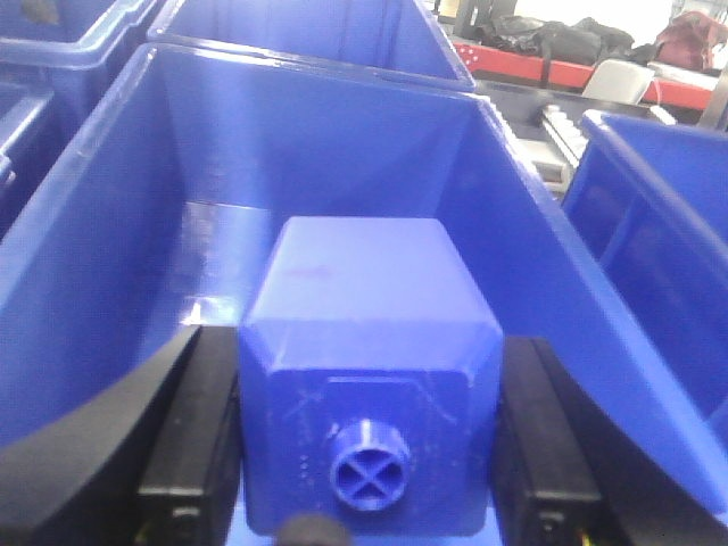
Q: Compare the depth of point (544, 118) and point (89, 228); which is closer to the camera?
A: Point (89, 228).
Q: Which sits in front relative to the camera, point (292, 224) or point (35, 493)?
A: Point (35, 493).
Q: How far are point (292, 224) and point (25, 501) from each other?
A: Approximately 0.086 m.
Q: Of point (25, 501) and point (380, 440), which has the smaller depth?
A: Point (25, 501).
Q: what depth is point (33, 485) at
A: Approximately 0.064 m.
Q: Q: distance between point (380, 440) and point (35, 493)?
A: Approximately 0.046 m.
Q: Next, the distance between point (544, 118) and point (33, 485).
A: Approximately 1.094 m.
